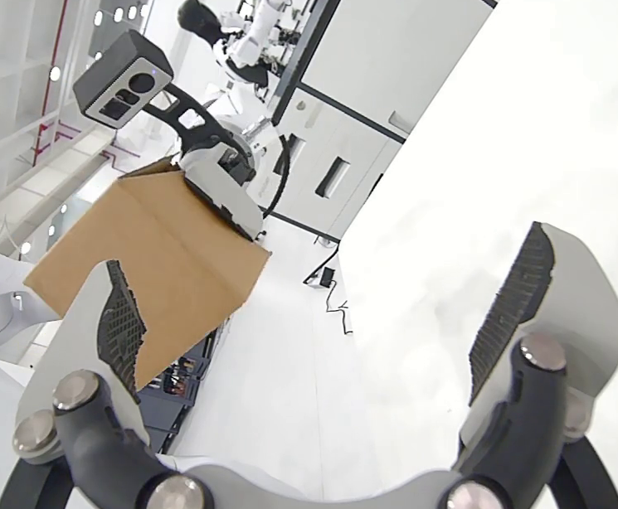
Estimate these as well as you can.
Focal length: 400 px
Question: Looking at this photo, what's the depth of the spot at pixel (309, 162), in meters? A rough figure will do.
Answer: Approx. 1.05 meters

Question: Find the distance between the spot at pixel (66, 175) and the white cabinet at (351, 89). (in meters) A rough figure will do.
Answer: Approx. 6.06 meters

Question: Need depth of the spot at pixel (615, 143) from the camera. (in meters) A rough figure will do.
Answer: Approx. 0.32 meters

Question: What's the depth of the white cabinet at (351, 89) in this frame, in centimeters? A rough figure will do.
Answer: Approx. 93 centimeters

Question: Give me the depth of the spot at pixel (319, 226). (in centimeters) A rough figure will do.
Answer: Approx. 118 centimeters

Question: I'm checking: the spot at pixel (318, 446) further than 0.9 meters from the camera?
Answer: Yes

